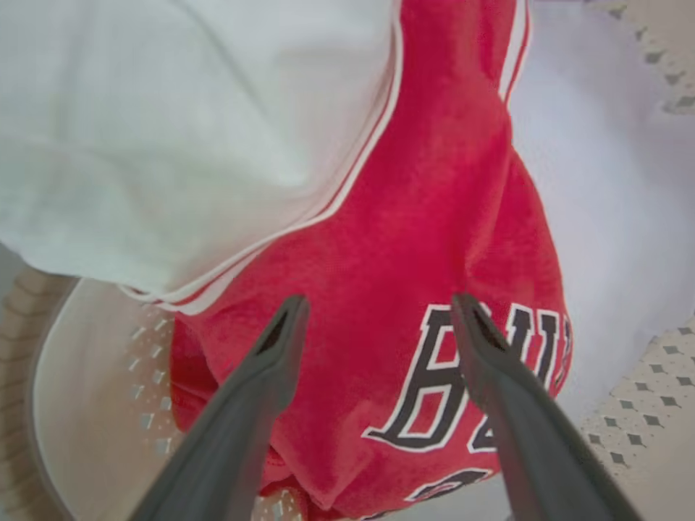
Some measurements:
For pixel (659, 57) and pixel (647, 161), which is farther from the camera?
Answer:
Pixel (647, 161).
Determine whether pixel (95, 409) is located at a distance greater than 9 cm from the camera.
Answer:
Yes.
Between pixel (659, 57) and pixel (614, 70), how far is it in cm? Round it.
Answer:
2 cm.
How far does the camera sit from pixel (614, 70) in cm? Round it.
Answer:
16 cm.
